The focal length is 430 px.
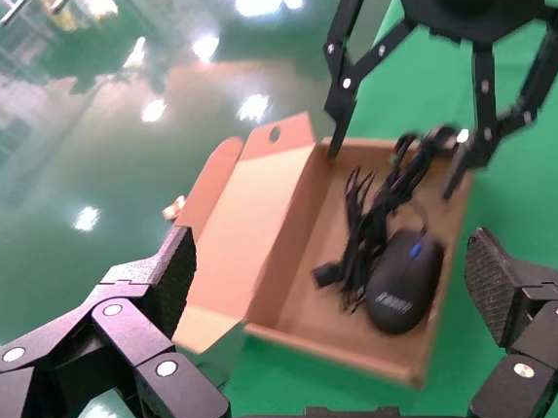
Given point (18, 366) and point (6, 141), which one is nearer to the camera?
point (18, 366)

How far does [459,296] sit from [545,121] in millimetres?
221

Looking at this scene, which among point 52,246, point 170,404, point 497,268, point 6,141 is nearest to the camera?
point 170,404

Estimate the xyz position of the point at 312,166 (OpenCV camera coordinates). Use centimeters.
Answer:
(4.1, -5.1, 51.4)

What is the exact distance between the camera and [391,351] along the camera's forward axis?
403mm

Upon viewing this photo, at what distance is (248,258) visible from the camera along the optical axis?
1.706 feet

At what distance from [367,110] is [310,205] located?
6.49 inches

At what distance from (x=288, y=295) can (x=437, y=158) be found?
222 millimetres

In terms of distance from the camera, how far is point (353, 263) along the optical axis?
0.428 meters

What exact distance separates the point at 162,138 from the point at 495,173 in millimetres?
550

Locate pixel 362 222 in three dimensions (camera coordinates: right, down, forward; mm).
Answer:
(85, 14, 427)

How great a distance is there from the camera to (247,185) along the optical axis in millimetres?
586

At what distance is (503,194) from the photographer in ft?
1.411

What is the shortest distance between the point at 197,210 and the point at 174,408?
21.13 inches

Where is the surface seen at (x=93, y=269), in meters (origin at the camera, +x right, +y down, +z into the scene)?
(-0.287, 0.095, 0.672)

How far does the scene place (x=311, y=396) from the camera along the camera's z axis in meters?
0.420

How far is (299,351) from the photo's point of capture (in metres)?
0.449

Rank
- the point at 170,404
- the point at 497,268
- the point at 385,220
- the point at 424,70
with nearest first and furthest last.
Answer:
the point at 170,404 → the point at 497,268 → the point at 385,220 → the point at 424,70

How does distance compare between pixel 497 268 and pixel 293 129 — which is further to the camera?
pixel 293 129

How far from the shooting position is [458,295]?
0.402 meters

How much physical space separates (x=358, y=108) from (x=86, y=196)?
509mm

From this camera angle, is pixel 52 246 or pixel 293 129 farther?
pixel 52 246

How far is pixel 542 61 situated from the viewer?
10.69 inches
